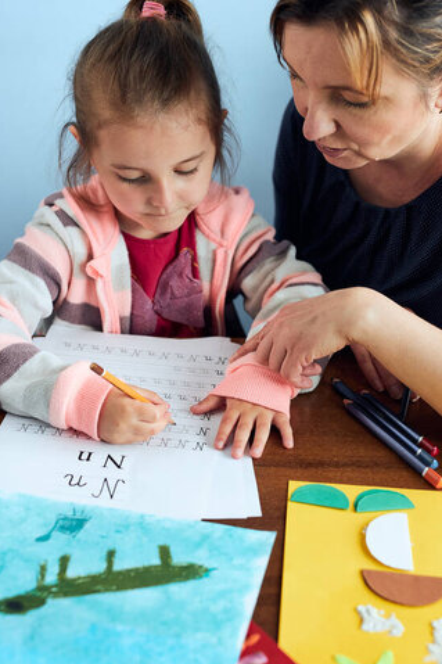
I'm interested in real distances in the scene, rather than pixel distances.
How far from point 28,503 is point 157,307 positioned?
1.45ft

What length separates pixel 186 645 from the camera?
1.60 feet

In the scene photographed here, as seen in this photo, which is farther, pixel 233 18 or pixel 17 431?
pixel 233 18

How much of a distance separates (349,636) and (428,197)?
598 mm

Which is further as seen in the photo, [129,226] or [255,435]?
[129,226]

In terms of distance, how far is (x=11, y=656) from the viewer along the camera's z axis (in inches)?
18.8

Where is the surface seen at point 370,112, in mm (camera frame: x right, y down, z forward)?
(149, -219, 731)

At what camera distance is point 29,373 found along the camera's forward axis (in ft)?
2.52

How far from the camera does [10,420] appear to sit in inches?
29.7

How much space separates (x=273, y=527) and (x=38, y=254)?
1.63ft

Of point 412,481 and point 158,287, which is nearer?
point 412,481

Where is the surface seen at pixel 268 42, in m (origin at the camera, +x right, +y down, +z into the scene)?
(0.11, -0.67, 1.70)

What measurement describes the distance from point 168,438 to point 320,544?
0.20 metres

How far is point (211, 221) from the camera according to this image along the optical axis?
1023 mm

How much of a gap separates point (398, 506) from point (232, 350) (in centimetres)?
33

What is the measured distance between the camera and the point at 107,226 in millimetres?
983

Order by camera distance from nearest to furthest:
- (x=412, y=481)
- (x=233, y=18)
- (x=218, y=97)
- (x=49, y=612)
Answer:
(x=49, y=612) < (x=412, y=481) < (x=218, y=97) < (x=233, y=18)

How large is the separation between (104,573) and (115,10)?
1.41 meters

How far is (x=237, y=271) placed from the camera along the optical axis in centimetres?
104

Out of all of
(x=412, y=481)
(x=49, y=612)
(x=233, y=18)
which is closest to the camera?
(x=49, y=612)

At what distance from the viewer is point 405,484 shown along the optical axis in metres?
0.68

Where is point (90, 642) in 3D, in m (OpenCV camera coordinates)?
(-0.08, 0.20, 0.49)

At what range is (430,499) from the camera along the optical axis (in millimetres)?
655
